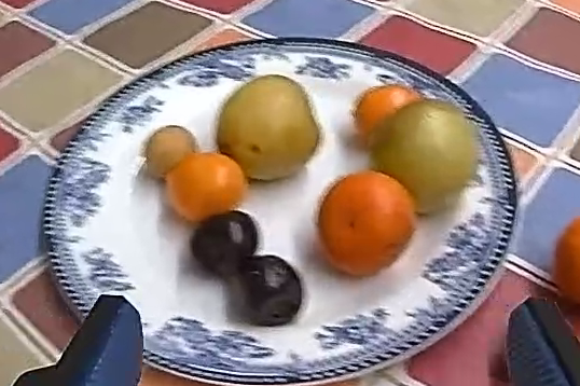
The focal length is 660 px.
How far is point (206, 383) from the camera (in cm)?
23.8
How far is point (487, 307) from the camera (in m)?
0.262
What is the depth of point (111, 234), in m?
0.285
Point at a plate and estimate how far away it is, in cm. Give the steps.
Position in the image: (115, 148)
Endpoints: (42, 237), (518, 189)
Apparent span = √((518 - 42)² + (237 - 189)²) = 478 px
True span ≈ 21.6 cm
Distance from the camera = focal length · true span / apparent span = 660 · 21.6 / 478 = 29.8 cm
